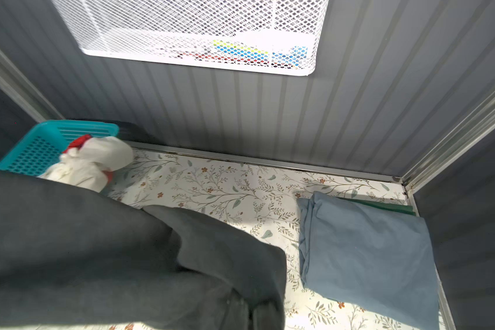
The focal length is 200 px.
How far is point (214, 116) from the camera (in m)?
0.568
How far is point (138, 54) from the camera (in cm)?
32.1
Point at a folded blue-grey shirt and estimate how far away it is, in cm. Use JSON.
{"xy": [369, 259], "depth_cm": 41.7}
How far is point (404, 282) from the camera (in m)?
0.397
